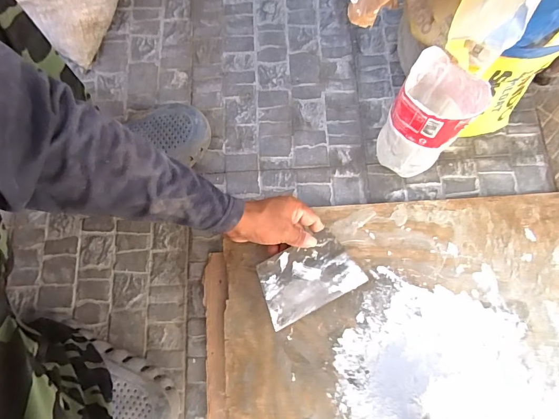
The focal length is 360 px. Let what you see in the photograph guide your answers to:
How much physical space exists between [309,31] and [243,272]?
18.81 inches

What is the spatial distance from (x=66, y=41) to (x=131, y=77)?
12.0cm

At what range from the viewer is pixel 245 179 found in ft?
2.047

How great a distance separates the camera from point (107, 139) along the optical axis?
36.7 centimetres

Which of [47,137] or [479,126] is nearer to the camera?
[47,137]

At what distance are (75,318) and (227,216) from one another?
341 mm

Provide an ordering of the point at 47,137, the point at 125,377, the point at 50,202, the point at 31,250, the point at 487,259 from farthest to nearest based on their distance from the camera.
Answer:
the point at 31,250 > the point at 487,259 > the point at 125,377 > the point at 50,202 > the point at 47,137

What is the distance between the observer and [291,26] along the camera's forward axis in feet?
2.341

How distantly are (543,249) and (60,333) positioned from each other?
28.46 inches

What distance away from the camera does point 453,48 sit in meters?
0.404

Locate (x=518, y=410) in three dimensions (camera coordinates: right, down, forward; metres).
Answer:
(0.330, 0.277, 0.504)

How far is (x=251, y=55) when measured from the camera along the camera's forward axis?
2.285ft

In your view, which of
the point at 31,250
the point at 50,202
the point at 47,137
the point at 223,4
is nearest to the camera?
the point at 47,137

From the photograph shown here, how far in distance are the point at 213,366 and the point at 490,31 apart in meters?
0.540

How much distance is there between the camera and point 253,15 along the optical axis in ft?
2.393

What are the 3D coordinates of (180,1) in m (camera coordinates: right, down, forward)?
(-0.200, -0.419, 0.736)

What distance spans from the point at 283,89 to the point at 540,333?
1.867 ft

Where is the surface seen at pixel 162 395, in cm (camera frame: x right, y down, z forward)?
(-15.7, 25.1, 49.3)

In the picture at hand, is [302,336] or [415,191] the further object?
[415,191]

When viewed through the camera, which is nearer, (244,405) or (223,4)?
(244,405)

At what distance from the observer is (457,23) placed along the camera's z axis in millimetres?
384

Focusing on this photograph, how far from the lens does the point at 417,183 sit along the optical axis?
612mm

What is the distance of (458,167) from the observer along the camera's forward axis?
0.619 meters
